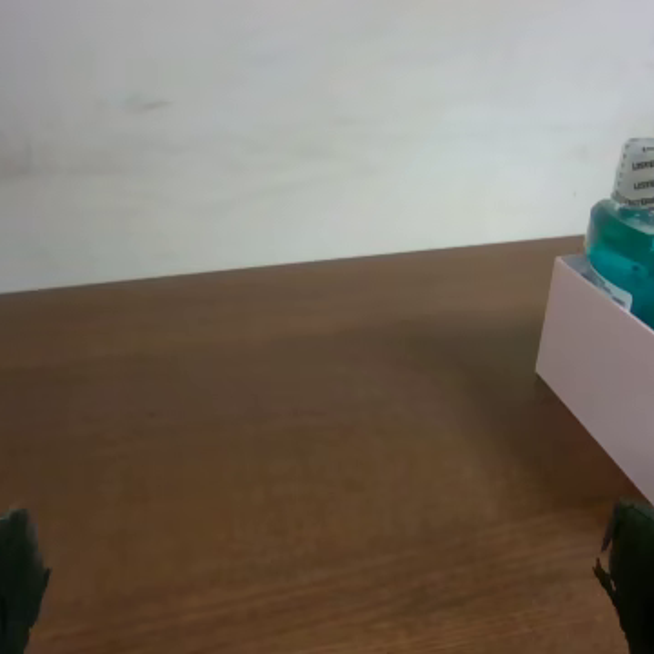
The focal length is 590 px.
Report the distance the mouthwash bottle @ (x=633, y=235) lies ahead of the fingertips along the gripper's heading. Round it. -> 25 centimetres
gripper has to go right for the mouthwash bottle @ (x=633, y=235)? (yes/no) -> Yes
